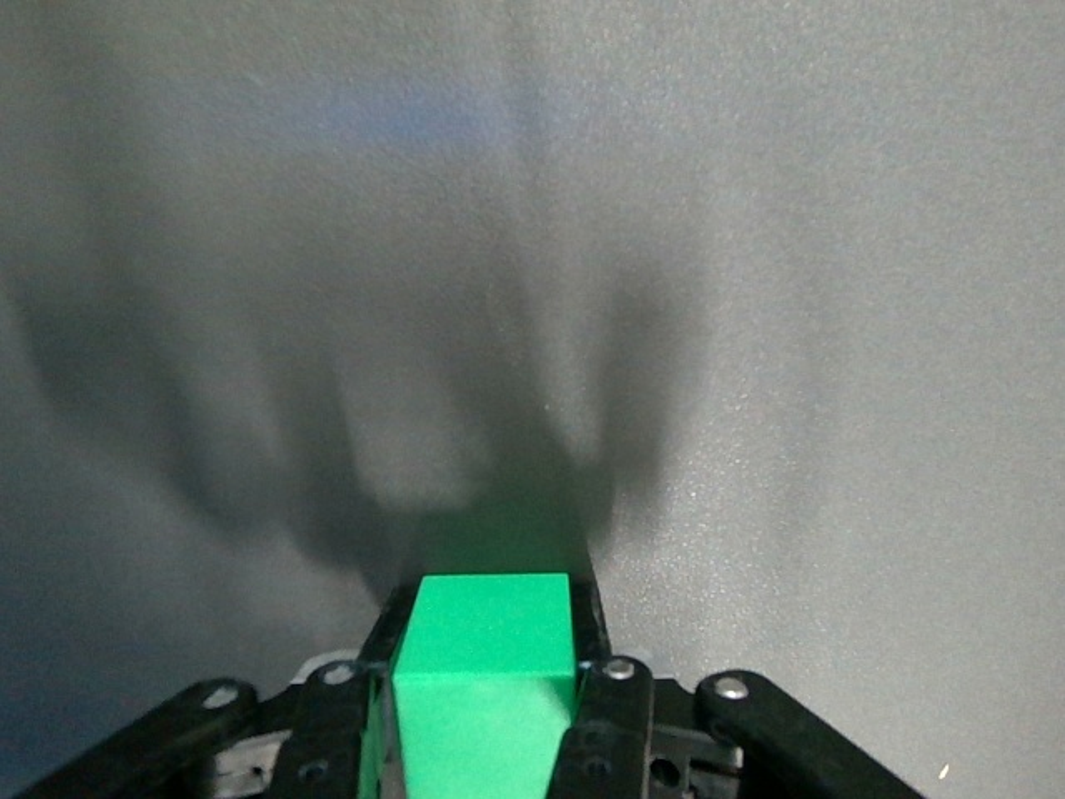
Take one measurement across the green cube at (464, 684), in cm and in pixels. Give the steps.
Actual span ≈ 3.4 cm
Opposite edges: (391, 684), (574, 684)
Apparent span = 574 - 391 = 183 px
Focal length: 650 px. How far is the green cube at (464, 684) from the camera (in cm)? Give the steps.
Depth = focal length × actual span / apparent span = 650 × 3.4 / 183 = 12.1 cm
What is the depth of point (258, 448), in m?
0.140
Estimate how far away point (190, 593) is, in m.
0.152
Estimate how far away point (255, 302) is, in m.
0.129
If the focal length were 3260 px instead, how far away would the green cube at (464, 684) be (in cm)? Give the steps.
Depth = focal length × actual span / apparent span = 3260 × 3.4 / 183 = 60.6 cm
